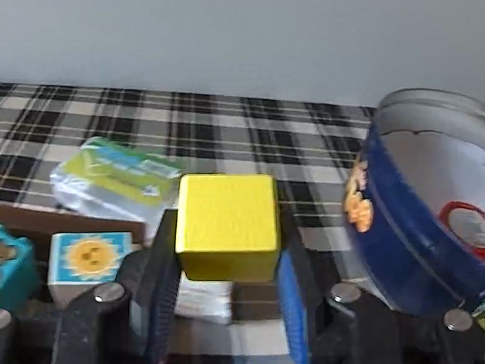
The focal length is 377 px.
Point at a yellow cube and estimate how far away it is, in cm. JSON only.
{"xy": [228, 227], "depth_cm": 10.1}
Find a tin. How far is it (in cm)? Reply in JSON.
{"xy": [398, 260], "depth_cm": 18.1}
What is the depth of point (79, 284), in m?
0.146
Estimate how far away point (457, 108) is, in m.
0.325
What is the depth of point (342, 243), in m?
0.232
